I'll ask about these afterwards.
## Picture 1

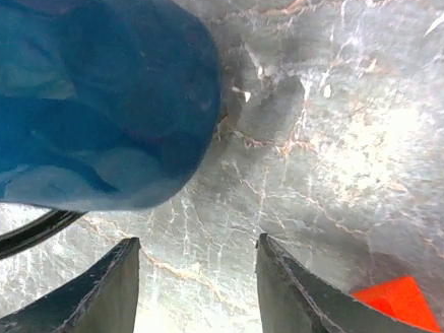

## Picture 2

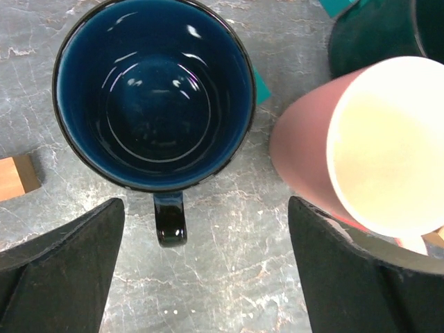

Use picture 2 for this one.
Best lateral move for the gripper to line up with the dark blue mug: left.
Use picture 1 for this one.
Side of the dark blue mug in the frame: left.
